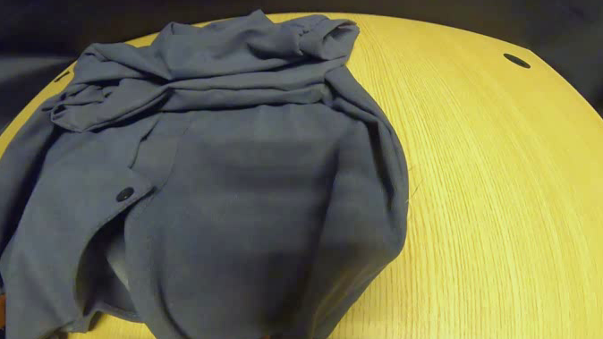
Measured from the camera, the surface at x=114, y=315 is 13.1 centimeters away.
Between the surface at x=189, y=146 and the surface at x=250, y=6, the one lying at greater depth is the surface at x=250, y=6.
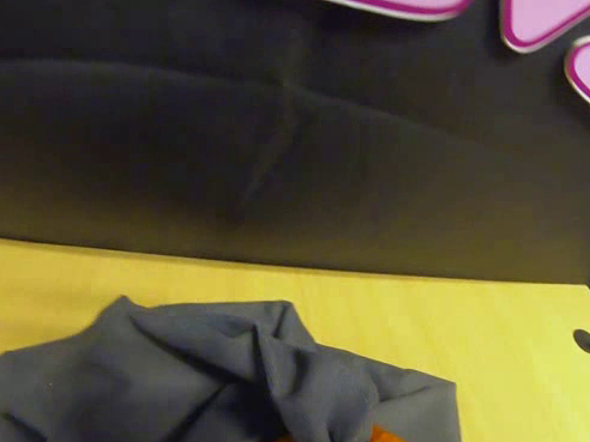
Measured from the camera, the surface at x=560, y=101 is 20.8 centimeters away.
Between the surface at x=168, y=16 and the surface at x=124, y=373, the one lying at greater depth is the surface at x=124, y=373.
